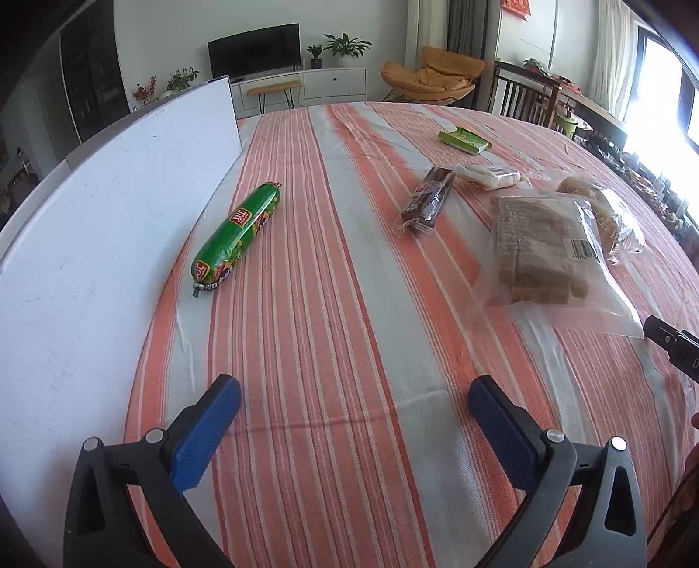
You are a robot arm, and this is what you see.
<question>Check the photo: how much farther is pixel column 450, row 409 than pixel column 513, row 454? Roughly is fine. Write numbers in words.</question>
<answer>Forty-one millimetres</answer>
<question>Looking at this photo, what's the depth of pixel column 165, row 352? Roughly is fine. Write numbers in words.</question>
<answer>One hundred nineteen millimetres</answer>
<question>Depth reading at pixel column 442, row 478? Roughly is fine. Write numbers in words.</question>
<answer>Eighty-eight millimetres</answer>
